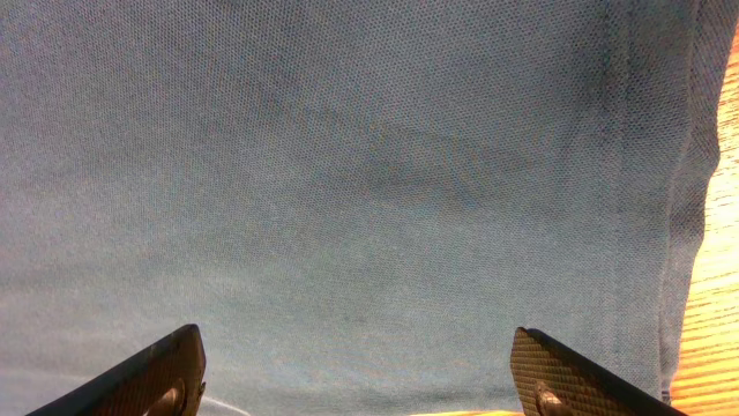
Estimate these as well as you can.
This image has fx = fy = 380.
The arm's lateral step to align the jaws with the stitched hem seen at (681, 173) is 10.8 cm to the right.
Projected onto the approach axis, the distance from the fingertips to the stitched hem seen at (681, 173) comes to 4.9 cm.
Looking through the wrist camera, the vertical separation between the gripper's forward line and the stitched hem seen at (681, 173) is 2.9 cm up.
